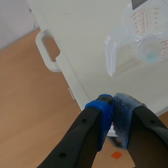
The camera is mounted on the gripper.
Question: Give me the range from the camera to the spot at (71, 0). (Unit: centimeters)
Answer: Looks like 50.1 cm.

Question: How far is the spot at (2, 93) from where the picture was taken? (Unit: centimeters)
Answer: Around 70.3 cm.

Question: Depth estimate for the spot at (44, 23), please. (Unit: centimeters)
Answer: 48.1 cm or so.

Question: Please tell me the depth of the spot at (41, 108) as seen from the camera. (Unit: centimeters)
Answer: Approximately 61.6 cm.

